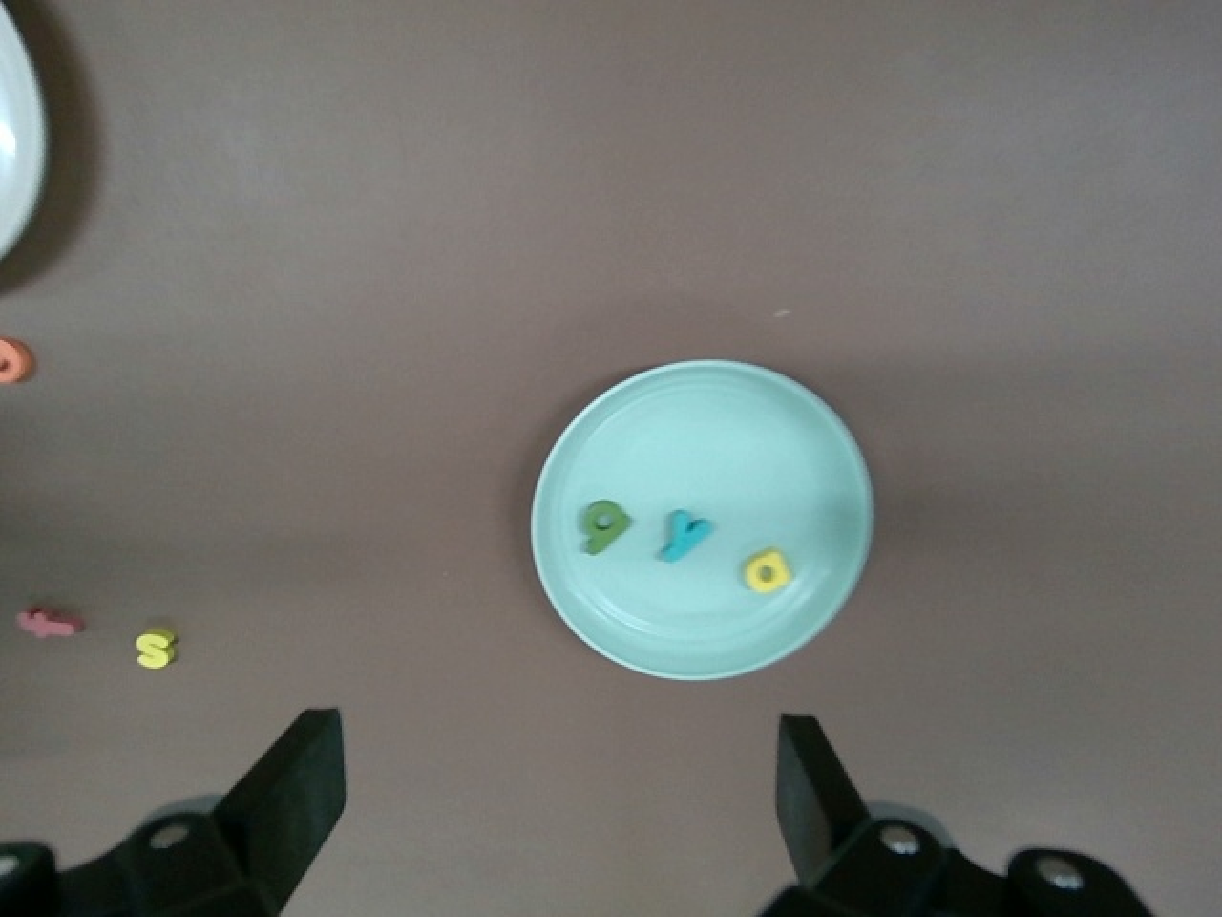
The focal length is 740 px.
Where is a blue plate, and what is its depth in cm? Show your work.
Position in the image: (718, 440)
Edges: (531, 520), (871, 520)
Size in pixels = 871 - 531 = 340 px
True size ≈ 19.9 cm
Distance from the camera = focal length · true size / size in pixels = 740 · 19.9 / 340 = 43.3 cm
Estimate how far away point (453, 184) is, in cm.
40.3
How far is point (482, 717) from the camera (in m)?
0.494
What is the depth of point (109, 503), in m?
0.450
